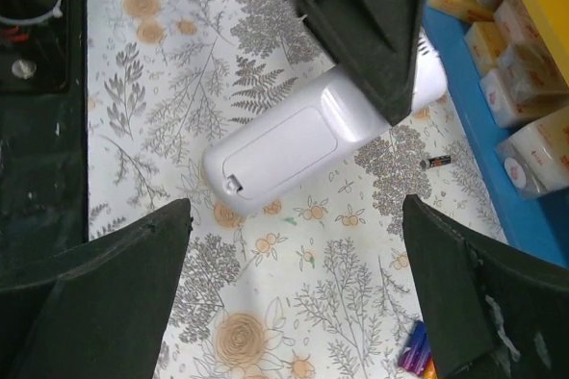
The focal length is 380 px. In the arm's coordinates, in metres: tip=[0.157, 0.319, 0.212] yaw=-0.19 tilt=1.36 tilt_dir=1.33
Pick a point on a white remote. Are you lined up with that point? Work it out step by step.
White remote: pixel (280, 150)
Where the gripper would land if lowered vertically: (247, 286)
Gap right in the picture ~ -0.001 m
Gap up in the picture ~ 0.045 m
Picture right, in the arm's axes = (cos(yaw), sin(yaw)) = (cos(-0.19), sin(-0.19)) = (0.982, -0.189)
Picture up, in the arm's axes = (-sin(yaw), cos(yaw)) = (0.189, 0.982)
Move = gap right * picture right + gap up * picture up = -0.001 * (0.982, -0.189) + 0.045 * (0.189, 0.982) = (0.008, 0.044) m
New position = tip + move = (0.157, 0.319) + (0.008, 0.044) = (0.165, 0.363) m
Length of the move = sqrt(0.008**2 + 0.044**2) = 0.045 m
Lined up (within 0.02 m)? 0.045 >= 0.02, so no
